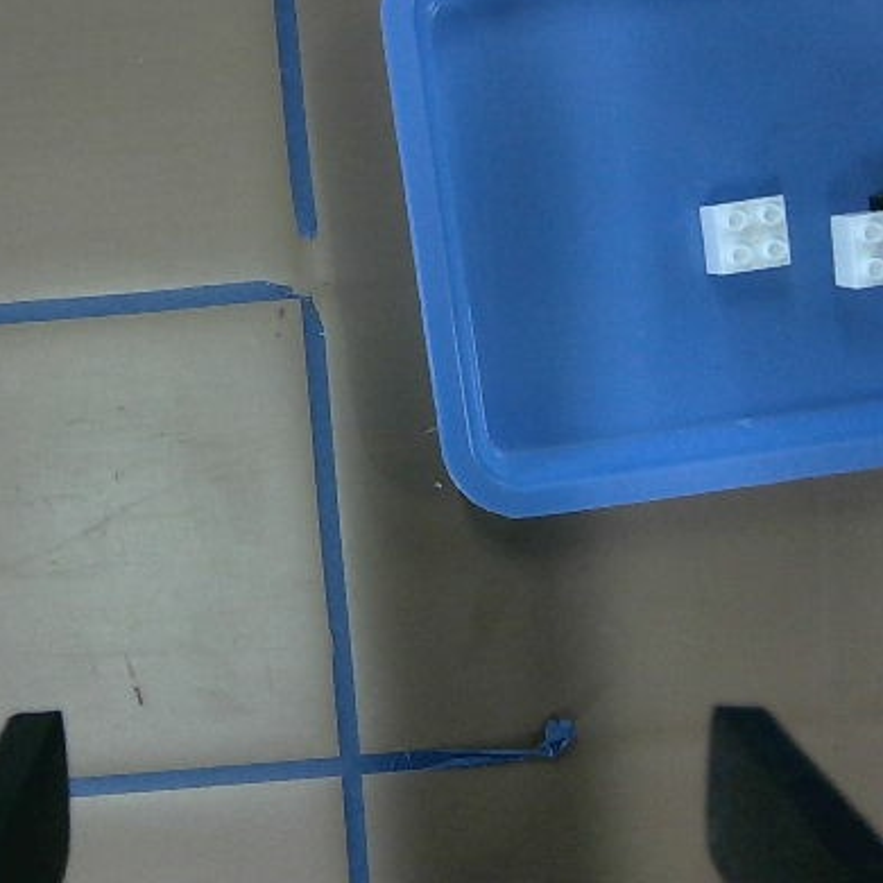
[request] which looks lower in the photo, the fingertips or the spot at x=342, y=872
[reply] the spot at x=342, y=872
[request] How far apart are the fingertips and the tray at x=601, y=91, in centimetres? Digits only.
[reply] 39.8
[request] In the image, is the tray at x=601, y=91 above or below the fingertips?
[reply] above
